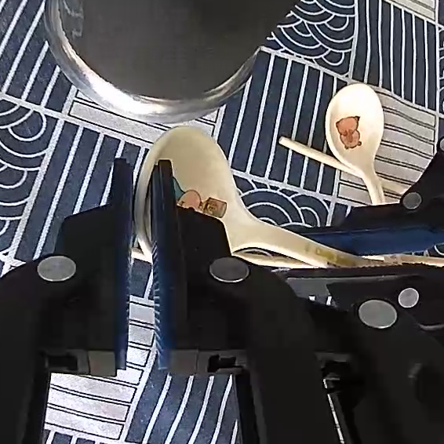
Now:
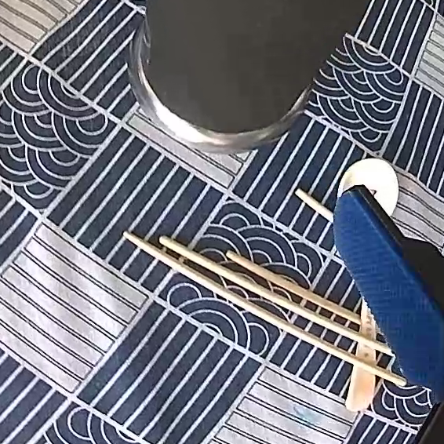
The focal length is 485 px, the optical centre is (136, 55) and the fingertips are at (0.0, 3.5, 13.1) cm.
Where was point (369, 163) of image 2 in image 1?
[352, 90]
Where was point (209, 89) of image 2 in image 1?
[169, 47]
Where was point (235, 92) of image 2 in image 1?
[204, 43]
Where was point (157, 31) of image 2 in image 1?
out of view
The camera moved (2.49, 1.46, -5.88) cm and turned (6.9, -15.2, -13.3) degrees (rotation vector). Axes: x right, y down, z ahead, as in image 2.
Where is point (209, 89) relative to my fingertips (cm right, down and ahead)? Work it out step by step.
Match in image 1: (169, 47)
Lens distortion: small
Without the rotation = (169, 47) rotated by (-6.9, 15.2, 13.3) degrees = (297, 131)
Shift in x = 297 - 209 = 88 px
Pixels from centre = 297 - 136 = 161 px
Depth = (focal length * move right - pixels from centre * move ahead) / shift = (485 * 2.49 - 161 * (-5.88)) / 88 = (1207.65 - (-946.68)) / 88 = 2154.33 / 88 = 24.5 cm
Right of the camera = (x - centre x) * depth / focal length = (209 - 136) * 24.5 / 485 = 3.7 cm
Down from the camera = (y - centre y) * depth / focal length = (89 - 55) * 24.5 / 485 = 1.7 cm
Offset = (right, down, depth) - fingertips = (3.7, 1.7, 24.5) - (0.0, 3.5, 13.1) = (3.7, -1.8, 11.4) cm
Would closing now pinch that exact spot? no
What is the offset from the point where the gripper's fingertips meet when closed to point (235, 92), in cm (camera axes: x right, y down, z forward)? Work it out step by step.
Match in image 1: (204, 43)
Lens distortion: small
Without the rotation = (204, 43) rotated by (-6.9, 15.2, 13.3) degrees = (337, 136)
Shift in x = 337 - 235 = 102 px
Pixels from centre = 337 - 136 = 201 px
Depth = (focal length * move right - pixels from centre * move ahead) / shift = (485 * 2.49 - 201 * (-5.88)) / 102 = (1207.65 - (-1181.88)) / 102 = 2389.53 / 102 = 23.4 cm
Right of the camera = (x - centre x) * depth / focal length = (235 - 136) * 23.4 / 485 = 4.8 cm
Down from the camera = (y - centre y) * depth / focal length = (92 - 55) * 23.4 / 485 = 1.8 cm
Offset = (right, down, depth) - fingertips = (4.8, 1.8, 23.4) - (0.0, 3.5, 13.1) = (4.8, -1.7, 10.3) cm
Would closing now pinch that exact spot? no
